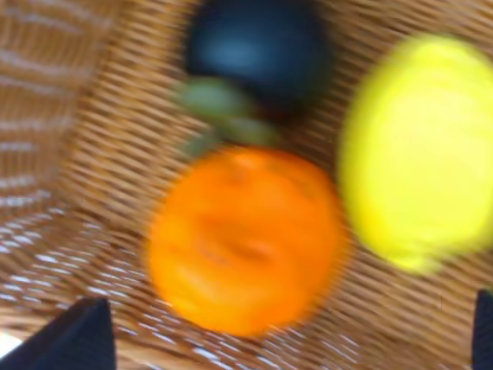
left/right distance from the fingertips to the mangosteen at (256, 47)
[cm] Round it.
Left 1 cm
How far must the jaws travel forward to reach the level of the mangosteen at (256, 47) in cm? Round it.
10 cm
